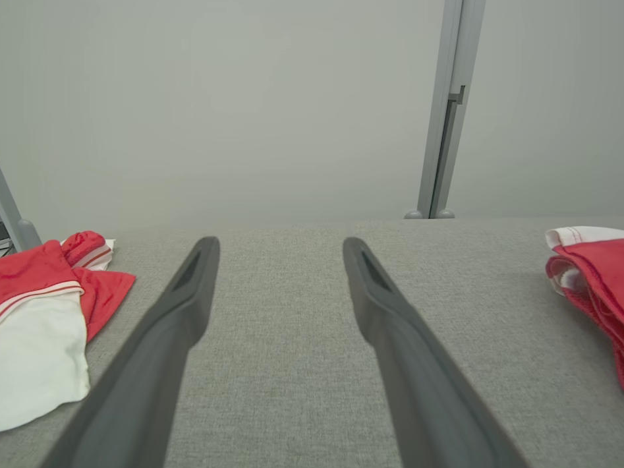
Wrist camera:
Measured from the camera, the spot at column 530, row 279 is 30.5 centimetres away.
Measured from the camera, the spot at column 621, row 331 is 21.1 centimetres away.
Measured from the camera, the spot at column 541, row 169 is 68.9 centimetres away.
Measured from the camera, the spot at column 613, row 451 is 17.8 centimetres away.
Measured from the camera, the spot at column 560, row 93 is 61.4 centimetres away.
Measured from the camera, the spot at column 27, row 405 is 19.5 centimetres away.
